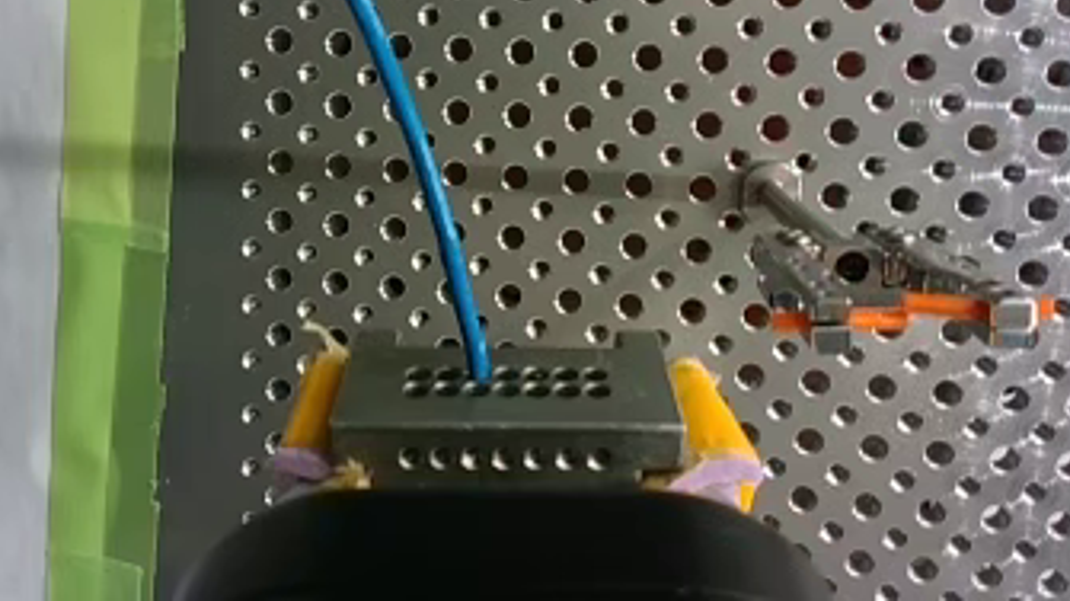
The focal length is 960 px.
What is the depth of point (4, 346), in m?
0.356
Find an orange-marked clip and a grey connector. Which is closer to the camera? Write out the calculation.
Orange-marked clip: pixel (943, 305), depth ≈ 14.5 cm
Grey connector: pixel (503, 398), depth ≈ 11.7 cm
Compare the depths: 11.7 < 14.5
Answer: grey connector
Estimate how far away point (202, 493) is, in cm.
35.0
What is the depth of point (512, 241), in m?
0.324
